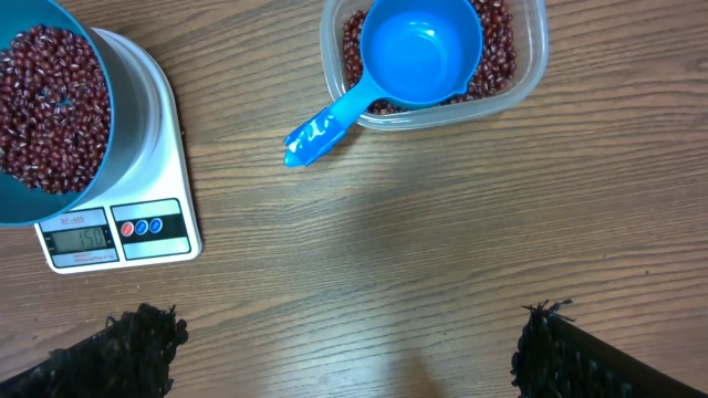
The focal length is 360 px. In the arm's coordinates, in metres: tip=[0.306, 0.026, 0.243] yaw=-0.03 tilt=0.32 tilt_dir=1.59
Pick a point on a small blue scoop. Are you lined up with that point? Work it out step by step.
Small blue scoop: at (422, 33)
Where the gripper would land: (356, 204)
Error right in the picture ≈ 0.053 m
Error up in the picture ≈ 0.146 m
Picture right, in the arm's axes = (cos(yaw), sin(yaw)) = (cos(-0.03), sin(-0.03)) = (1.000, -0.030)
Picture up, in the arm's axes = (-sin(yaw), cos(yaw)) = (0.030, 1.000)
Move = error right × picture right + error up × picture up = 0.053 × (1.000, -0.030) + 0.146 × (0.030, 1.000) = (0.057, 0.144) m
Target = tip + move = (0.306, 0.026) + (0.057, 0.144) = (0.363, 0.170) m
Distance to move = √(0.057² + 0.144²) = 0.155 m
Lined up (within 0.02 m)? 0.155 ≥ 0.02, so no
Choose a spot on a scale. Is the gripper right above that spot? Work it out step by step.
Scale: at (131, 228)
Where the gripper would land: (356, 204)
Error right in the picture ≈ -0.212 m
Error up in the picture ≈ -0.022 m
Picture right, in the arm's axes = (cos(yaw), sin(yaw)) = (cos(-0.03), sin(-0.03)) = (1.000, -0.030)
Picture up, in the arm's axes = (-sin(yaw), cos(yaw)) = (0.030, 1.000)
Move = error right × picture right + error up × picture up = -0.212 × (1.000, -0.030) + (-0.022) × (0.030, 1.000) = (-0.213, -0.016) m
Target = tip + move = (0.306, 0.026) + (-0.213, -0.016) = (0.093, 0.010) m
Distance to move = √((-0.213)² + (-0.016)²) = 0.214 m
Lined up (within 0.02 m)? 0.214 ≥ 0.02, so no
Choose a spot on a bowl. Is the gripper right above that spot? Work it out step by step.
Bowl: at (529, 21)
Where the gripper would land: (356, 204)
Error right in the picture ≈ 0.126 m
Error up in the picture ≈ 0.145 m
Picture right, in the arm's axes = (cos(yaw), sin(yaw)) = (cos(-0.03), sin(-0.03)) = (1.000, -0.030)
Picture up, in the arm's axes = (-sin(yaw), cos(yaw)) = (0.030, 1.000)
Move = error right × picture right + error up × picture up = 0.126 × (1.000, -0.030) + 0.145 × (0.030, 1.000) = (0.130, 0.141) m
Target = tip + move = (0.306, 0.026) + (0.130, 0.141) = (0.436, 0.167) m
Distance to move = √(0.130² + 0.141²) = 0.192 m
Lined up (within 0.02 m)? 0.192 ≥ 0.02, so no
